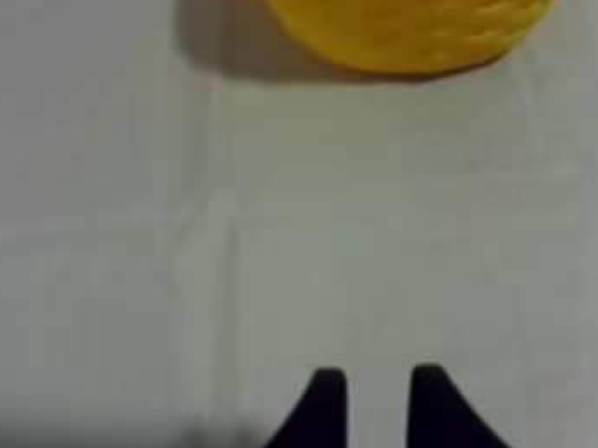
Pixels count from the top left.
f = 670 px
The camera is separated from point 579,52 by 14.0 inches.
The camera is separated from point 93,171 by 14.3 inches.
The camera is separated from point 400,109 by 13.9 inches.
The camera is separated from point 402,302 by 12.3 inches.
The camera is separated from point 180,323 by 12.7 inches.
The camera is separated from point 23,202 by 14.3 inches.
